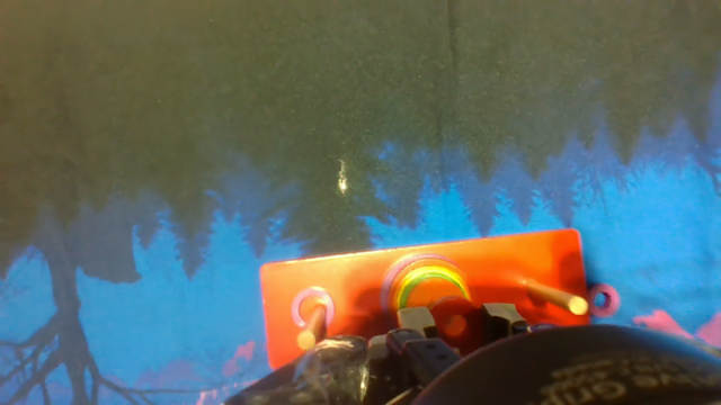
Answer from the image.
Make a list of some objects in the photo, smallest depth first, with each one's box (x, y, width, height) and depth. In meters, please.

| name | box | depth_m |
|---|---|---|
| purple ring | [381, 254, 76, 58] | 0.279 |
| purple ring | [291, 287, 45, 40] | 0.281 |
| red wooden peg board | [260, 230, 329, 138] | 0.288 |
| purple ring | [588, 284, 33, 33] | 0.291 |

